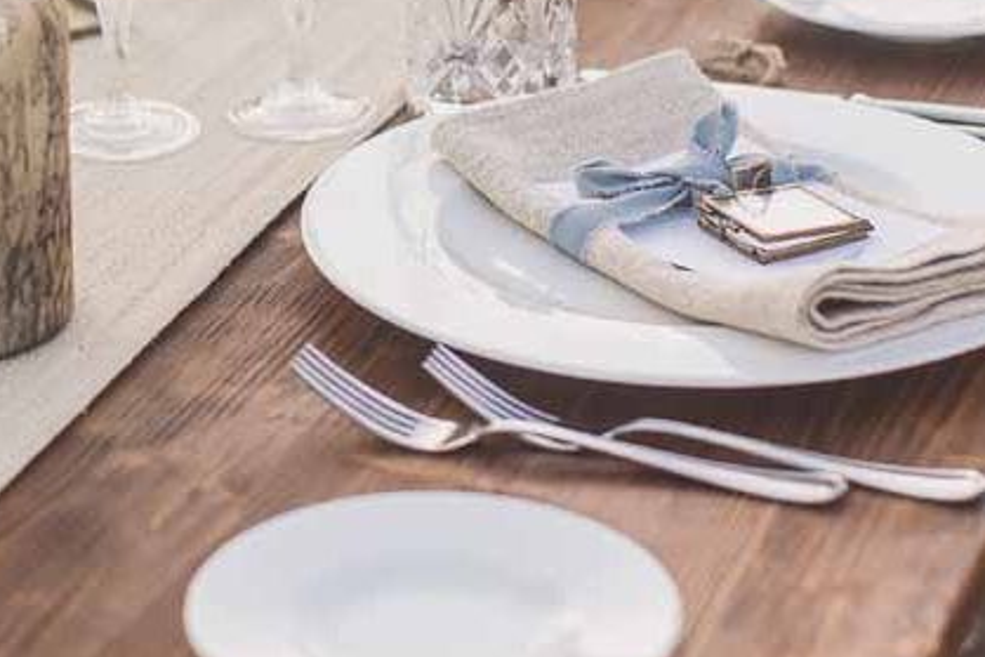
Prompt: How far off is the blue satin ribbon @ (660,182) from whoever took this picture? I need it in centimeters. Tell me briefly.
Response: Measured from the camera, the blue satin ribbon @ (660,182) is 150.8cm away.

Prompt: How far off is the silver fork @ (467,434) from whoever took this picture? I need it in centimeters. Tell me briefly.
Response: Measured from the camera, the silver fork @ (467,434) is 139.3cm away.

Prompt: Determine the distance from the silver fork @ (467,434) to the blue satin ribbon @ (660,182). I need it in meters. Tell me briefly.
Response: The real-world distance between the silver fork @ (467,434) and the blue satin ribbon @ (660,182) is approximately 0.159m.

